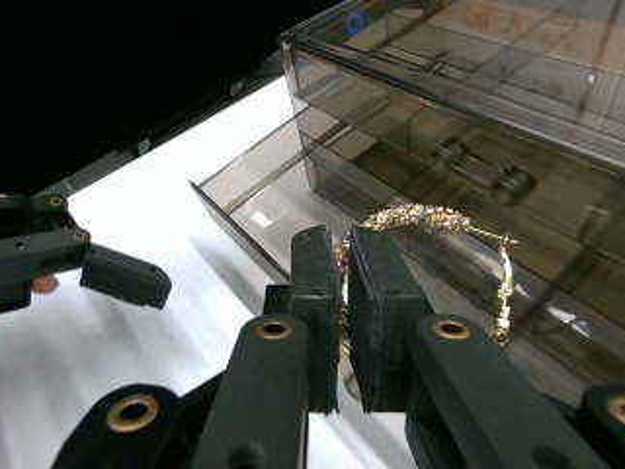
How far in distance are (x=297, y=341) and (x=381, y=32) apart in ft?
0.705

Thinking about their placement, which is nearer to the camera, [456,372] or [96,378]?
[456,372]

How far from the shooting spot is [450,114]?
0.151 meters

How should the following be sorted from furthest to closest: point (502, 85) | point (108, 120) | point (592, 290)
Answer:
point (108, 120), point (502, 85), point (592, 290)

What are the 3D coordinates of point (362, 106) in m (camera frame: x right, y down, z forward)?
(0.022, -0.056, 0.186)

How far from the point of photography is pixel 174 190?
31.1cm

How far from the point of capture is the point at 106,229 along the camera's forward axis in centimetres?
29.3

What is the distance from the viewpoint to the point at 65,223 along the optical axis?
0.661 ft

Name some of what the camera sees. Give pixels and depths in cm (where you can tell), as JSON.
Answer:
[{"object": "open drawer", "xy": [280, 208], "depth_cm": 26.1}, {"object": "gold chain bracelet", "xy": [434, 217]}]

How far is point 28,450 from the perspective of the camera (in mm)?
199

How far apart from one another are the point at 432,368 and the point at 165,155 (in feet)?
1.051

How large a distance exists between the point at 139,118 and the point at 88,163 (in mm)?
220

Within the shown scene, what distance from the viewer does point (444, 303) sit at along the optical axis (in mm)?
206

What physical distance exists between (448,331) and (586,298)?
0.346 feet

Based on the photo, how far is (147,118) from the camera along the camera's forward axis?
1.372 meters

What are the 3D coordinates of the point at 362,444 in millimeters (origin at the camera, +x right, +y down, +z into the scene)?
(21, 88, 178)

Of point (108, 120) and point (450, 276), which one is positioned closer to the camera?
point (450, 276)

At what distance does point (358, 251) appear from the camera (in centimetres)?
9.4
